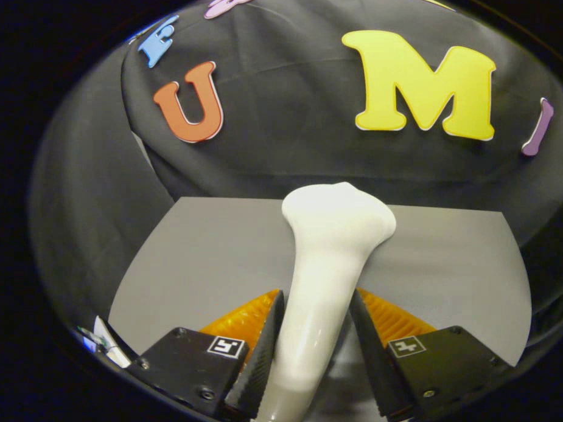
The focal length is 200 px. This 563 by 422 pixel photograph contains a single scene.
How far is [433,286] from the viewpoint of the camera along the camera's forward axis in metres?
0.128

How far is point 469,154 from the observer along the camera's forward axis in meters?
0.306

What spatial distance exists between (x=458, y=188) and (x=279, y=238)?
0.547 meters

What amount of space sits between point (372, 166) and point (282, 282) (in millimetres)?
424

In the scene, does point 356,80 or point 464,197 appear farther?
point 464,197

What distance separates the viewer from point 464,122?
0.832ft

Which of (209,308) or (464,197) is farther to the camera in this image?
(464,197)

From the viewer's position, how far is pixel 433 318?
103mm

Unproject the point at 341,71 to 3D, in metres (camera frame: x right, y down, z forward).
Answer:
(0.104, -0.347, 0.298)

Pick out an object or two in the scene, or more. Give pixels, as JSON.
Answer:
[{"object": "garment steamer", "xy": [325, 280]}]

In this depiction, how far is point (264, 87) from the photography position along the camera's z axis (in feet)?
1.260

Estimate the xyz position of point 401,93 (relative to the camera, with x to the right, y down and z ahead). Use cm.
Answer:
(23.6, -29.8, 28.6)

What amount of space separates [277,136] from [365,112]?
0.234 meters

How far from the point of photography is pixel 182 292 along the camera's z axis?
191 millimetres

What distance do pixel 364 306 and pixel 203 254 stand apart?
7.99 inches

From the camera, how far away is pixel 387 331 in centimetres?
7.2

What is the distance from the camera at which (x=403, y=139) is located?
0.371m

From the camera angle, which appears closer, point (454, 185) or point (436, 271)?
point (436, 271)
